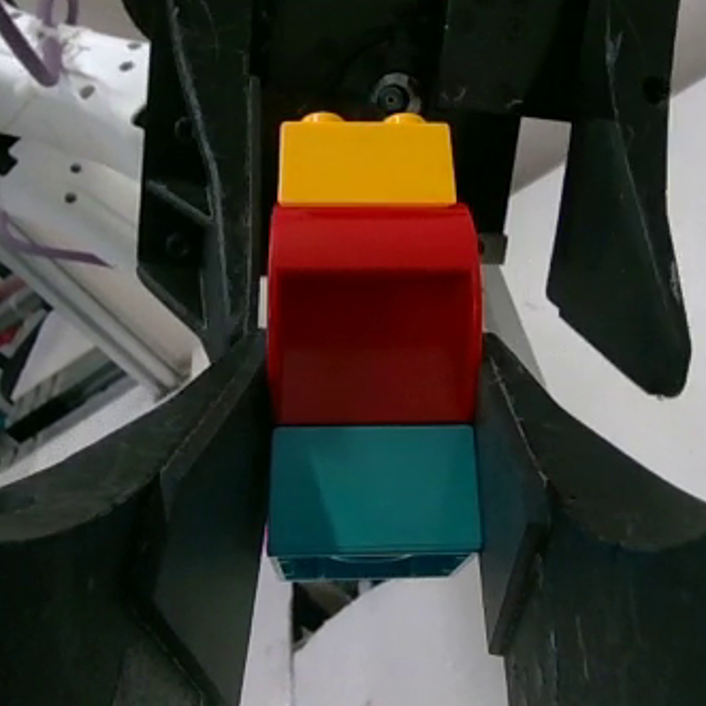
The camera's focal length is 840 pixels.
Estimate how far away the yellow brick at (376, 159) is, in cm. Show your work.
True size ≈ 3.0 cm
Opposite edges: (280, 159), (451, 159)
Size in pixels = 451 − 280 = 171 px
Distance from the camera = focal length × true size / size in pixels = 840 × 3.0 / 171 = 14.7 cm
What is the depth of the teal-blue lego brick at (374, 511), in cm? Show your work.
True size ≈ 2.3 cm
Opposite edges: (372, 427), (376, 576)
Size in pixels = √((376 − 372)² + (576 − 427)²) = 149 px
Distance from the camera = focal length × true size / size in pixels = 840 × 2.3 / 149 = 13.0 cm
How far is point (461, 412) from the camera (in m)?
0.127
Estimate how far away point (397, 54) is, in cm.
23.1
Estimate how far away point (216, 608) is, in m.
0.096
